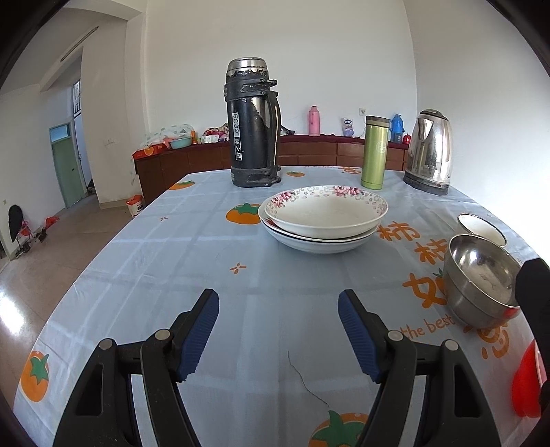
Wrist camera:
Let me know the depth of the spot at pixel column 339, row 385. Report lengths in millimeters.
125 millimeters
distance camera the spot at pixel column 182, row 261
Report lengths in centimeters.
26.3 centimeters
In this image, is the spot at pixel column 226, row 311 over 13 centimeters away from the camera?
yes
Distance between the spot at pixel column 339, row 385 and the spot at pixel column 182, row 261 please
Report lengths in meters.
0.236 meters
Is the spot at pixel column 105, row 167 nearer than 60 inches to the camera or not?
no
